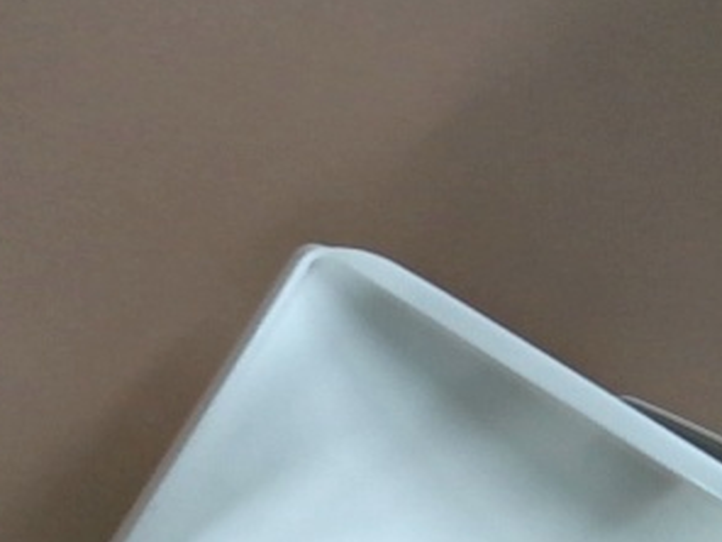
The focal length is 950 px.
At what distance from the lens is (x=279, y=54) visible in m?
0.315

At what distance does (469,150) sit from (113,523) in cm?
18.1

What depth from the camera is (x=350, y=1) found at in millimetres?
318

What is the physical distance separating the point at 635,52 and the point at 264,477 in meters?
0.231

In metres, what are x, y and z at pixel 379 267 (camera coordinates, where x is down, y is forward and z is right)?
(0.000, 0.168, 0.003)

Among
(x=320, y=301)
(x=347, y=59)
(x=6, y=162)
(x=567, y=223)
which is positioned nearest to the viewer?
(x=320, y=301)

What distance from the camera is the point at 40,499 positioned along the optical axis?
31.7 centimetres

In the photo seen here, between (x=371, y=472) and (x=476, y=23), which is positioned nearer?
(x=371, y=472)

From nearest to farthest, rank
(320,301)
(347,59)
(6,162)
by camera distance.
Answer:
(320,301)
(6,162)
(347,59)

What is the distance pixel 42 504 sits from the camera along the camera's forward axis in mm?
317

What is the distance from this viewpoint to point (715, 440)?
340 mm

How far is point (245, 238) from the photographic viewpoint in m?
0.321

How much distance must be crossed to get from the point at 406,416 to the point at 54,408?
0.174 meters

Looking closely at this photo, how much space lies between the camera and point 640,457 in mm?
189

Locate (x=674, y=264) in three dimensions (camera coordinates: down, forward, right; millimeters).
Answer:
(-2, 361, 115)

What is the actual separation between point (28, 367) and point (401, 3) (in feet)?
0.571

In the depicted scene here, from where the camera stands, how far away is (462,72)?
1.083ft

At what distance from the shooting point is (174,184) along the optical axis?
31.2cm

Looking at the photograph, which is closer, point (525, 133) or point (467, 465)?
point (467, 465)

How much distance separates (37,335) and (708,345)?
248 millimetres

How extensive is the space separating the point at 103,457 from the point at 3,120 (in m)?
0.118

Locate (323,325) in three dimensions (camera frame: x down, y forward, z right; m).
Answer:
(0.010, 0.177, -0.007)

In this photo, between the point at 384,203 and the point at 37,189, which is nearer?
the point at 37,189
